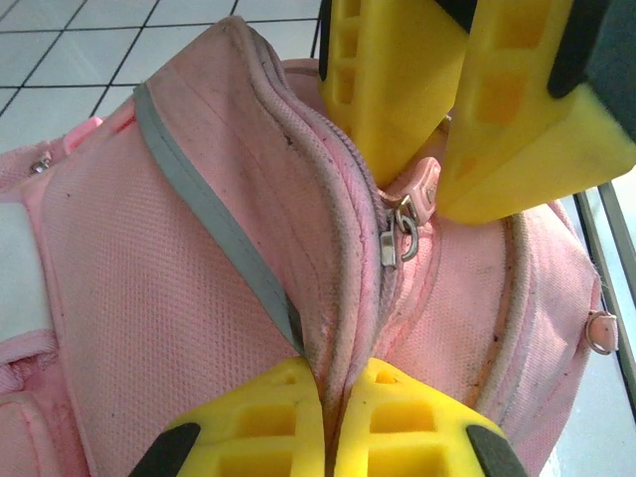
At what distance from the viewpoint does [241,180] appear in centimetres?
11.9

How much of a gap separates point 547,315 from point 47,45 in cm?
55.2

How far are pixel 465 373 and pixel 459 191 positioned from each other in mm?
44

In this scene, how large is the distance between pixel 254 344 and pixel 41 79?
44.6 cm

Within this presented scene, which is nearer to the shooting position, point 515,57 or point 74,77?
point 515,57

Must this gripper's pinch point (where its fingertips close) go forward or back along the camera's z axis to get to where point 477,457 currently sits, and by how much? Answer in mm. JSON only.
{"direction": "back", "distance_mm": 38}

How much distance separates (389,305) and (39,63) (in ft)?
1.65

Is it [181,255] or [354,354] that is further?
[181,255]

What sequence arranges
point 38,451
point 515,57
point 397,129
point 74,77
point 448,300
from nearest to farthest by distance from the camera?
point 515,57 < point 448,300 < point 397,129 < point 38,451 < point 74,77

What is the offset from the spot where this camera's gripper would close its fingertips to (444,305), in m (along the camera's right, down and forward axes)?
(0.032, -0.017, 0.007)

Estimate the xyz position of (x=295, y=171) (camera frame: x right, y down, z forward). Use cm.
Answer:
(-0.5, -1.7, 9.5)

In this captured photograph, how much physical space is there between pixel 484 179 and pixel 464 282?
0.03 meters

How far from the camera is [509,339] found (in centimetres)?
9.5

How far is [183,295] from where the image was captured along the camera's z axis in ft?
0.40

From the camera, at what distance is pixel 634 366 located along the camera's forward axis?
0.672 feet

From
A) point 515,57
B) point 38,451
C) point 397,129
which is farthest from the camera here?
point 38,451

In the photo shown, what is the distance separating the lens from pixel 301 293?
91 millimetres

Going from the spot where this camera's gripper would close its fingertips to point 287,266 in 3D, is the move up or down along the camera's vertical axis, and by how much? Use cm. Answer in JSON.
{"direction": "up", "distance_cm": 2.8}

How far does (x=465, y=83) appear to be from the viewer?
0.08 meters

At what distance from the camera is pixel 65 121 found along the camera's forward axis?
1.199ft

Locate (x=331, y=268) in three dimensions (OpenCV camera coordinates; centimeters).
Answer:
(0.3, 0.6, 8.2)

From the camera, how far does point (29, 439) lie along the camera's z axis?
14.9cm

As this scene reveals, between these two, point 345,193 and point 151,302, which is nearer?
point 345,193

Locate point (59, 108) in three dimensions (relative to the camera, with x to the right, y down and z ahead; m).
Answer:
(-0.249, -0.128, 0.377)

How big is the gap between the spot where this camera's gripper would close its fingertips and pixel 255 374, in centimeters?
2.1

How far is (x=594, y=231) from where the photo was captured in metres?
0.25
